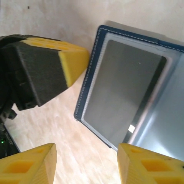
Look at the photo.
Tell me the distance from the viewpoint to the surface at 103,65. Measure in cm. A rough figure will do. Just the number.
14
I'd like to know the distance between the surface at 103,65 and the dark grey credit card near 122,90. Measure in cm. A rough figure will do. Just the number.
3
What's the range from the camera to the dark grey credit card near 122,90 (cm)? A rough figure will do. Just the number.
13
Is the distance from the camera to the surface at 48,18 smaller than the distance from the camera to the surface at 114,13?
Nope
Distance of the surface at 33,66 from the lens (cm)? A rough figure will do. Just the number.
12
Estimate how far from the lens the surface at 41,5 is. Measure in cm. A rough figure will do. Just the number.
22
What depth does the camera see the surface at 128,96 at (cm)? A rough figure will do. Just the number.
13
